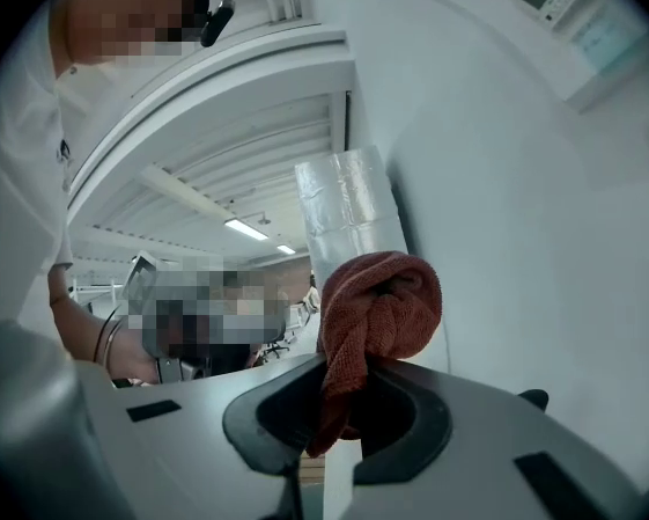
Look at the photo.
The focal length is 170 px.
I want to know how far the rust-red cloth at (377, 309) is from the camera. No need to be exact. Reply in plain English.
The rust-red cloth at (377, 309) lies at roughly 10 cm from the camera.

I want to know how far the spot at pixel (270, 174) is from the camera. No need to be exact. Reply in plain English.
The spot at pixel (270, 174) lies at roughly 213 cm from the camera.

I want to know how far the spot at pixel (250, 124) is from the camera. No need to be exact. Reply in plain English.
The spot at pixel (250, 124) lies at roughly 130 cm from the camera.

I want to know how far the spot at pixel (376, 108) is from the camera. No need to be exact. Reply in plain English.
The spot at pixel (376, 108) lies at roughly 68 cm from the camera.

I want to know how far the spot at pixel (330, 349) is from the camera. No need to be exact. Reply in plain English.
The spot at pixel (330, 349) lies at roughly 9 cm from the camera.

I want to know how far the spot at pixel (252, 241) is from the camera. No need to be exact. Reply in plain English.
The spot at pixel (252, 241) lies at roughly 429 cm from the camera.

